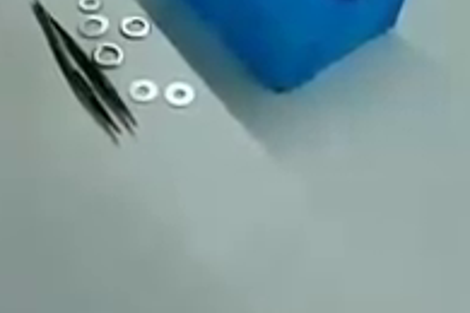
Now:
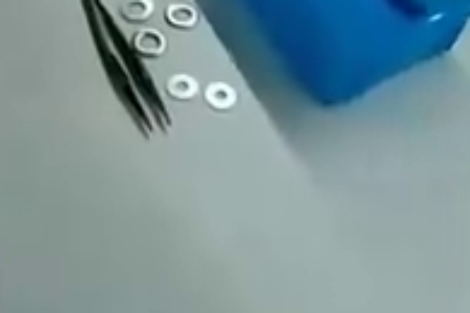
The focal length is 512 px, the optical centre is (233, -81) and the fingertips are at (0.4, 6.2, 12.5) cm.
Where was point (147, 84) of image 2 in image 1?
[110, 93]
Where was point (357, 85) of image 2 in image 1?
[307, 70]
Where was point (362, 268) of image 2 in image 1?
[334, 239]
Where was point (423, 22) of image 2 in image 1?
[363, 5]
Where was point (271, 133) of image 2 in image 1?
[230, 123]
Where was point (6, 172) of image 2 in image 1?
out of view
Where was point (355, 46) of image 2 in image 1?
[301, 36]
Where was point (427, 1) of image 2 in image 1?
out of view
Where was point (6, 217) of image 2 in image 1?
out of view
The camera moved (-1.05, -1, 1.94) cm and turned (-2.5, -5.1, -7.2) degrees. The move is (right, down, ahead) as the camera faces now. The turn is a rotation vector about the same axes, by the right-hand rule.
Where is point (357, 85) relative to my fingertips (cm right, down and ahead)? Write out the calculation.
Same point in image 1: (307, 70)
Lens distortion: too large to triangulate
Depth by eye ≈ 25.0 cm
Right of the camera ≈ 6.4 cm
Down from the camera ≈ 8.6 cm
From the fingertips = (right, down, depth) - fingertips = (6.4, 8.6, 25.0) - (0.4, 6.2, 12.5) = (6.0, 2.4, 12.5) cm
Between the fingers? no
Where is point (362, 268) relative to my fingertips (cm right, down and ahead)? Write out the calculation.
Same point in image 1: (334, 239)
Lens distortion: too large to triangulate
Depth by eye ≈ 18.2 cm
Right of the camera ≈ 5.7 cm
Down from the camera ≈ 15.4 cm
From the fingertips = (right, down, depth) - fingertips = (5.7, 15.4, 18.2) - (0.4, 6.2, 12.5) = (5.3, 9.2, 5.7) cm
Between the fingers? no
